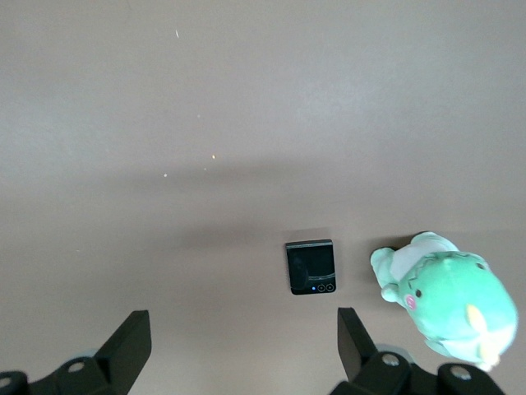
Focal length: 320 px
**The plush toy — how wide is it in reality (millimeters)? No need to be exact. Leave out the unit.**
98

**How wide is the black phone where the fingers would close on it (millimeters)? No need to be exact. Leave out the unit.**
69

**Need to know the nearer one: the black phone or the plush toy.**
plush toy

